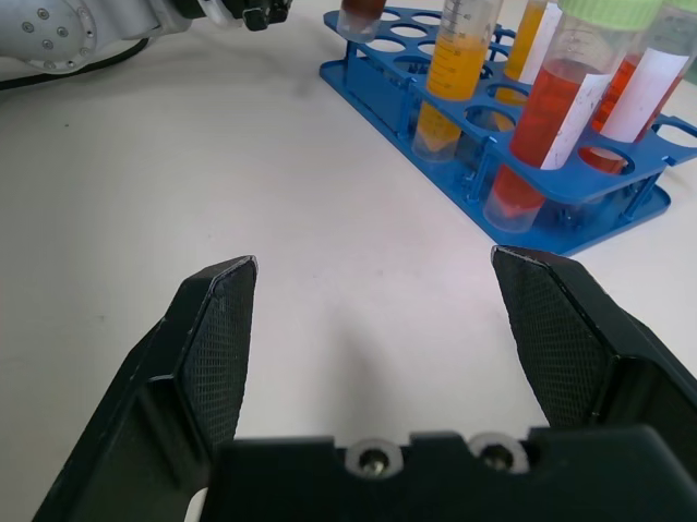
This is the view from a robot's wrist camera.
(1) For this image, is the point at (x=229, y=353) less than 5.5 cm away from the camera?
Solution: nope
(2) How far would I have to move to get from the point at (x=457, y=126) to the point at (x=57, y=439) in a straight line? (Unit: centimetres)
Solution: 24.3 cm
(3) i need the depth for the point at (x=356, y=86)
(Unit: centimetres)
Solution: 31.5 cm
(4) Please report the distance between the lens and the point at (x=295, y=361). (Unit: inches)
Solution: 6.8 in
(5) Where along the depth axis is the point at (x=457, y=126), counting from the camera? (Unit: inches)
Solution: 10.1 in
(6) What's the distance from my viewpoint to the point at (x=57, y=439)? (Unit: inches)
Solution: 5.7 in
